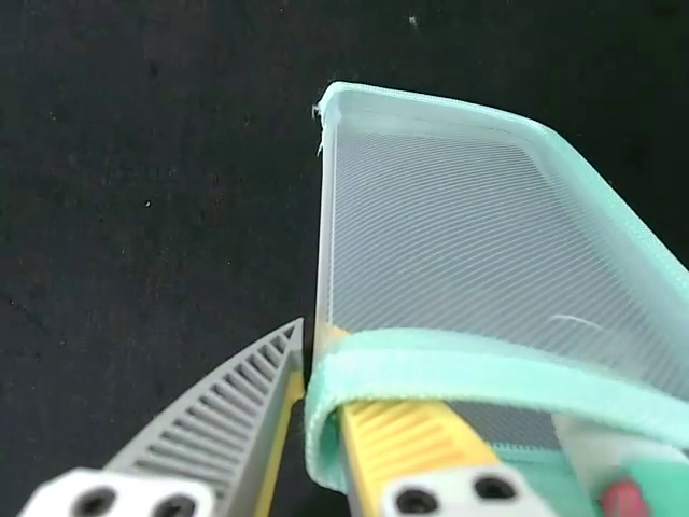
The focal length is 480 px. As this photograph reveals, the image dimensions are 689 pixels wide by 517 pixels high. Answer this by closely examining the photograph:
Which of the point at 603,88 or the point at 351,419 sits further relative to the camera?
the point at 603,88

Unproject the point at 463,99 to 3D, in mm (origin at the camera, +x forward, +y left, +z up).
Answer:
(275, -67, 89)

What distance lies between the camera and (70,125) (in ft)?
0.915

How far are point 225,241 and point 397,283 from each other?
0.128 meters

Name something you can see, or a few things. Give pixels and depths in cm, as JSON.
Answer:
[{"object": "pouch", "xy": [453, 214], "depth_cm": 21.8}]

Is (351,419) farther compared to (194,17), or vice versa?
(194,17)

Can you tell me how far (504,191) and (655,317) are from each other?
0.081m

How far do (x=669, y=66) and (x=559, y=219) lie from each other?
0.140 meters

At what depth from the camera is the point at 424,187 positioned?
22.7 cm

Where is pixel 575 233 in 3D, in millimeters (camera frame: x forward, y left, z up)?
(215, -102, 10)

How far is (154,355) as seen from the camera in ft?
0.940

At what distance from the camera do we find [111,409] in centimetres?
28.8

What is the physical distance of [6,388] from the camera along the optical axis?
288 millimetres

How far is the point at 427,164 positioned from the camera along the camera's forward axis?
23.5cm

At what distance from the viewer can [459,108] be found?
0.244 meters

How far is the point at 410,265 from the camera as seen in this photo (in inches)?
7.87

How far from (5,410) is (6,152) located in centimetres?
15.2
